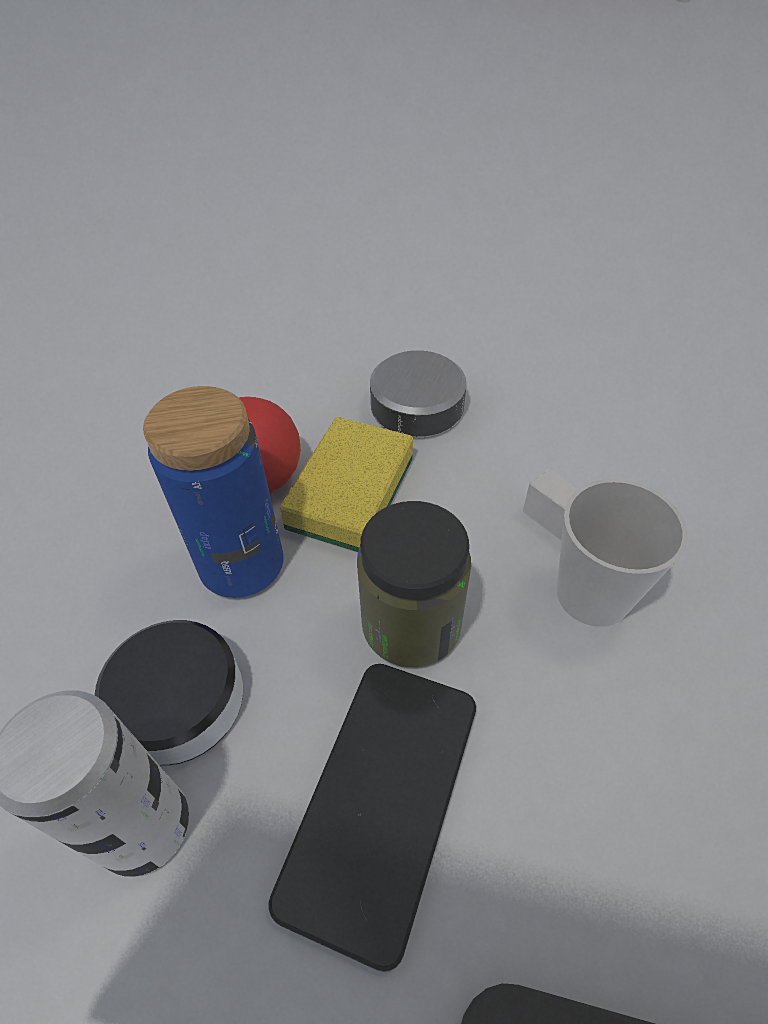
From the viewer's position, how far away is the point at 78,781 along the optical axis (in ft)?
0.867

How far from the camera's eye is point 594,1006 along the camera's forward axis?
0.317 metres

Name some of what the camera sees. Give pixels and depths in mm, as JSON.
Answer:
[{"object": "phone", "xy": [375, 818], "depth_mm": 371}, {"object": "sponge", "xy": [347, 482], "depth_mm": 505}]

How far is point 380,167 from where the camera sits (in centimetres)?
90.7

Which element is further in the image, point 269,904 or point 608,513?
point 608,513

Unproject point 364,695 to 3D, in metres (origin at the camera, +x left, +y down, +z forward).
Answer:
(0.012, 0.117, 0.417)

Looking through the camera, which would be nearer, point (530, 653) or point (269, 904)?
point (269, 904)

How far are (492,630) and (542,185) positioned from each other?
2.214 ft

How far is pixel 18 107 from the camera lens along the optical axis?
1.061 metres

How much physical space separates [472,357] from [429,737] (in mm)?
383

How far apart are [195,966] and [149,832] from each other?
76 millimetres

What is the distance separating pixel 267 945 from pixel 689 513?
41.6 centimetres

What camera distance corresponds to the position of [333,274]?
73.9 centimetres

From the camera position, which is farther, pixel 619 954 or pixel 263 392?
pixel 263 392

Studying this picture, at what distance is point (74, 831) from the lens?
28.2 cm

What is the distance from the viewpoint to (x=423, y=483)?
1.773ft

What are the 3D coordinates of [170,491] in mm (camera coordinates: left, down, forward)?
(126, -12, 384)

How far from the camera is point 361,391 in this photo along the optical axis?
61.3 centimetres
